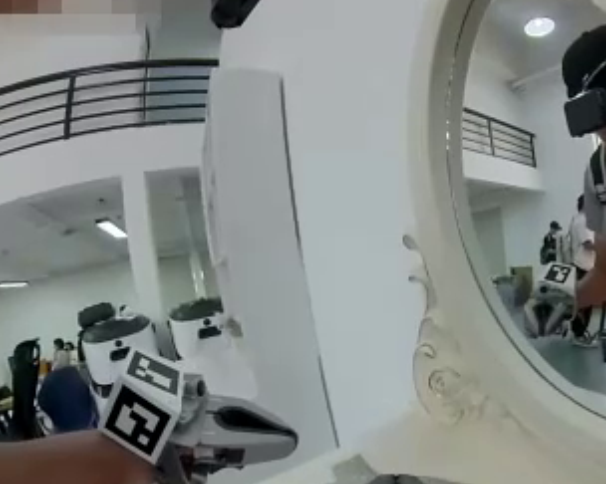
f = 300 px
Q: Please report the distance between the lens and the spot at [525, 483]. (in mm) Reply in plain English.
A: Maybe 223 millimeters.
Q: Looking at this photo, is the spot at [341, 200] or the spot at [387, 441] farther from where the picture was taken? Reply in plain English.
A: The spot at [341, 200] is more distant.
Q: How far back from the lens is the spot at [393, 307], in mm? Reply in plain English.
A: The spot at [393, 307] sits about 526 millimeters away.
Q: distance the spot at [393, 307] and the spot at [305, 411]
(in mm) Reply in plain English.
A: Best guess: 722 millimeters.
